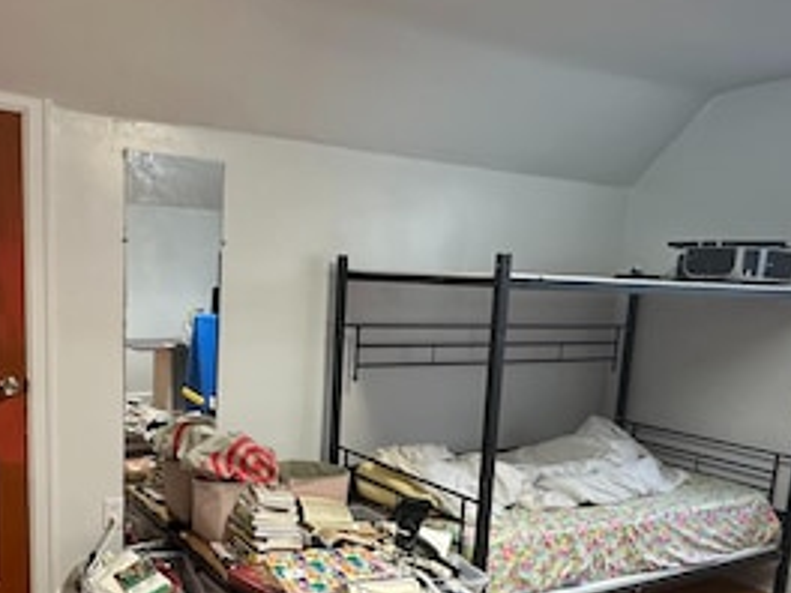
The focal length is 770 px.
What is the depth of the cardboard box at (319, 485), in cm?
299.2
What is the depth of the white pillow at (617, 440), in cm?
377.3
